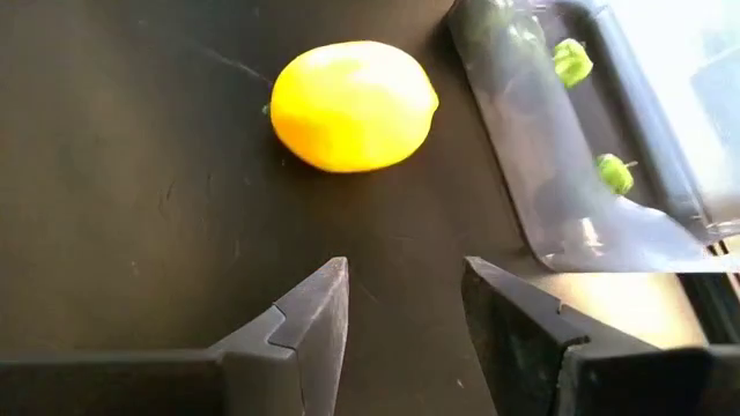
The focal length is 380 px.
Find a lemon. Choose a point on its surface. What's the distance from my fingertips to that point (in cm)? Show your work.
Where the fingertips would meet: pixel (412, 273), depth ≈ 10.9 cm
Lemon: pixel (353, 102), depth ≈ 14.0 cm
Ahead = object depth - fingertip depth = 14.0 - 10.9 = 3.1 cm
Right of the fingertips ≈ -1.9 cm
Down from the fingertips ≈ -5.8 cm
Straight-line distance = sqrt(ahead^2 + right^2 + down^2) = sqrt(3.1^2 + (-1.9)^2 + (-5.8)^2) = 6.8 cm
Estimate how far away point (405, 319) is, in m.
0.171
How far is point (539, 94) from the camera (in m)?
0.175
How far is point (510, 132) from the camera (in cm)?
19.6
